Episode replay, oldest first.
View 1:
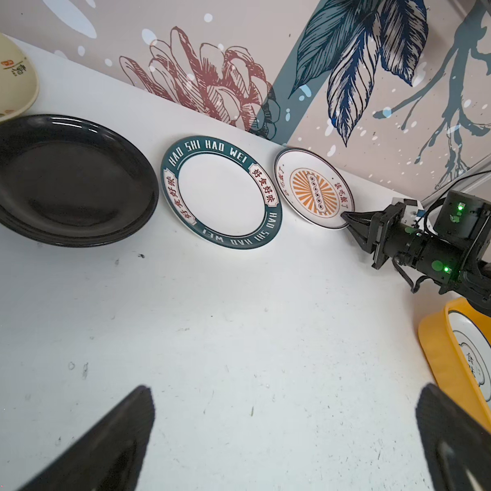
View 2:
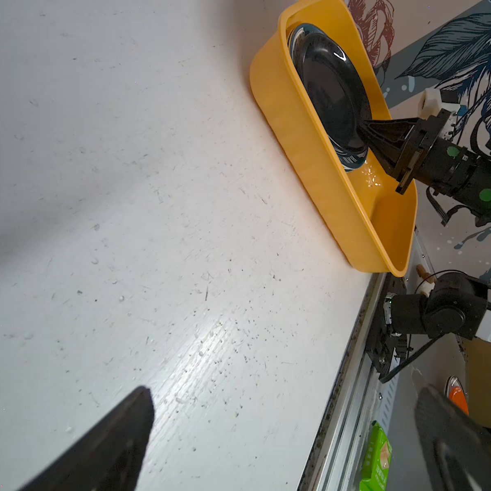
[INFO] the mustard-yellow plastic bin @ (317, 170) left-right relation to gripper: right
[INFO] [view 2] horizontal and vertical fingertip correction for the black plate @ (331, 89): right: 2.8 inches and up: 3.6 inches
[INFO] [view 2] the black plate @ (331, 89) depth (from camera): 15.0 inches
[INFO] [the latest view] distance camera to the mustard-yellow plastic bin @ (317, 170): 13.2 inches
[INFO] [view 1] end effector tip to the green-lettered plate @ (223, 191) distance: 13.3 inches
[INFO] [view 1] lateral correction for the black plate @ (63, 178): left: 8.5 inches
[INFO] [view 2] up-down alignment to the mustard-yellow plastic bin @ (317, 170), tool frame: up: 0.3 inches
